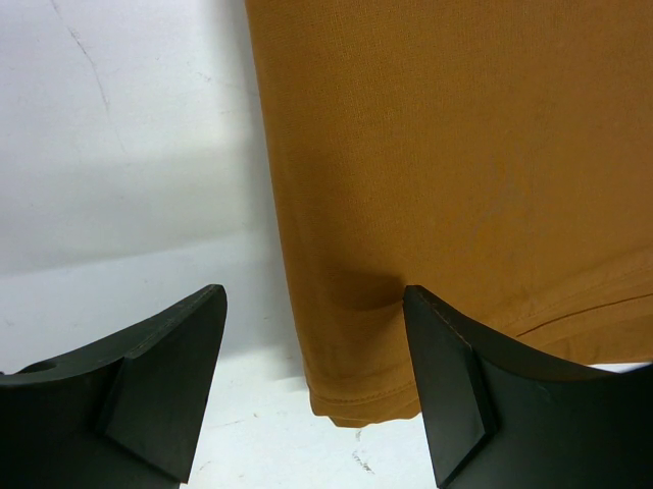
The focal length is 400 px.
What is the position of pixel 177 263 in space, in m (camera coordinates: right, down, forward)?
(-0.065, 0.006, 0.170)

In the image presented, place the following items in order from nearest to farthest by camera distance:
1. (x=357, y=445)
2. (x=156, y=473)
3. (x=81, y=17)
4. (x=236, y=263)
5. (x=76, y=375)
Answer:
(x=76, y=375) < (x=156, y=473) < (x=81, y=17) < (x=236, y=263) < (x=357, y=445)

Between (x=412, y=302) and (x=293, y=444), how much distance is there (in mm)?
146

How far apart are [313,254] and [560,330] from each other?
146mm

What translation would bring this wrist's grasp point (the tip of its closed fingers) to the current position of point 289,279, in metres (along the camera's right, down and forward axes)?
(-0.010, -0.004, 0.013)

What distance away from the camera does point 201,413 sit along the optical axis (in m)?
0.12

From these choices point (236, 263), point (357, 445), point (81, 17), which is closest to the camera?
point (81, 17)

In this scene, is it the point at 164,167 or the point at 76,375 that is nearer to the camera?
the point at 76,375

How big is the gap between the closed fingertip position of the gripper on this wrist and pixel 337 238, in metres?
0.02

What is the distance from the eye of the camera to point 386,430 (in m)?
0.24

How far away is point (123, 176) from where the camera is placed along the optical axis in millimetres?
151

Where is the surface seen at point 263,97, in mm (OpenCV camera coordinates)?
(-22, -52, 135)

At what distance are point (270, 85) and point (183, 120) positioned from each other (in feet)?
0.13

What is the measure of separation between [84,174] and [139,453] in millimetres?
109

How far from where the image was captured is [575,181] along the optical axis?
17.3 centimetres

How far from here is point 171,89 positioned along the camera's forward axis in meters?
0.14

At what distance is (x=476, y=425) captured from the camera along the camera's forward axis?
76mm

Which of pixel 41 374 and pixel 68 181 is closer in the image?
pixel 41 374

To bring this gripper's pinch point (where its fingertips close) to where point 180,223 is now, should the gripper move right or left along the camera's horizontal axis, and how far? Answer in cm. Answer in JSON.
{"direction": "left", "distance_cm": 5.5}

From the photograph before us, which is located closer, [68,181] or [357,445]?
[68,181]

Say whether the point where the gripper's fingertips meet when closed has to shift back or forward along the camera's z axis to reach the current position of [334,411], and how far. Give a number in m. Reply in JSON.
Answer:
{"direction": "forward", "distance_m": 0.033}

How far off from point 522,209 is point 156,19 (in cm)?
15.8

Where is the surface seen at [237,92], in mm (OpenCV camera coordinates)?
(-34, -58, 146)

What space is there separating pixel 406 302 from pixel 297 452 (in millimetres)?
143

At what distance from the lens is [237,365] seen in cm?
19.9

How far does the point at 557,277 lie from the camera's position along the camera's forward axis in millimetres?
191

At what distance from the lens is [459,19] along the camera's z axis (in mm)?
135
